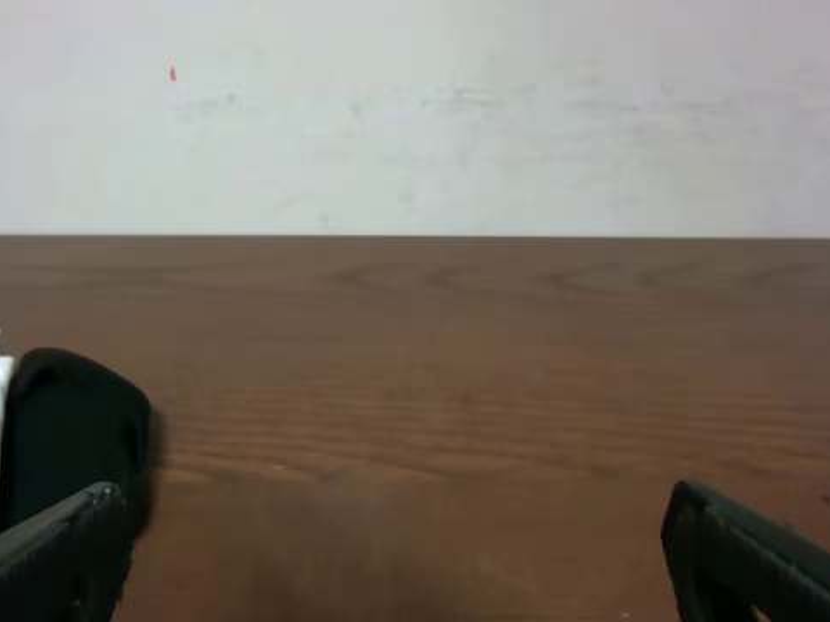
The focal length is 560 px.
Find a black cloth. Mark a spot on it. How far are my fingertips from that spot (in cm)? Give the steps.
Where the fingertips would meet: at (383, 510), depth ≈ 9.5 cm
Black cloth: at (75, 443), depth ≈ 28.4 cm
Forward = object depth - fingertip depth = 28.4 - 9.5 = 18.9 cm
Right of the fingertips ≈ -15.9 cm
Down from the fingertips ≈ 3.3 cm
Distance = √(forward² + right² + down²) = √(18.9² + (-15.9)² + 3.3²) = 24.9 cm
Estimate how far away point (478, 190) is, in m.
0.601
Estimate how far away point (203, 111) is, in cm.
55.8
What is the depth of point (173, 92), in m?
0.548
